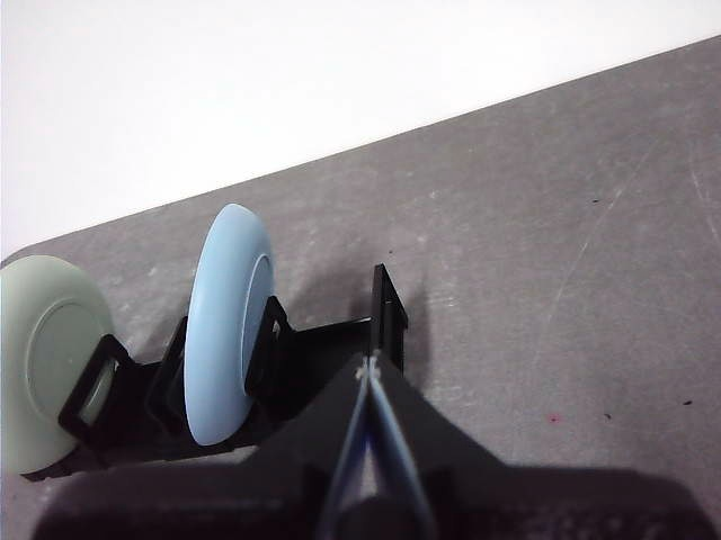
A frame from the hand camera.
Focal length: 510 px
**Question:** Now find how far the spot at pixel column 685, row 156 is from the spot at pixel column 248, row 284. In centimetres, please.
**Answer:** ~46.7 cm

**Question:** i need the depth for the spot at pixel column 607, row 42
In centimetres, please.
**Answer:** ~70.8 cm

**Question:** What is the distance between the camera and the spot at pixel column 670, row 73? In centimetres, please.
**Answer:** ~66.1 cm

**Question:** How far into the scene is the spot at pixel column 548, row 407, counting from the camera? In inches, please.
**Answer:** ~15.1 in

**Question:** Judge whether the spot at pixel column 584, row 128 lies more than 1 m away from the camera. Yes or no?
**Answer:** No

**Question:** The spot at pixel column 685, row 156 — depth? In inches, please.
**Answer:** ~21.0 in

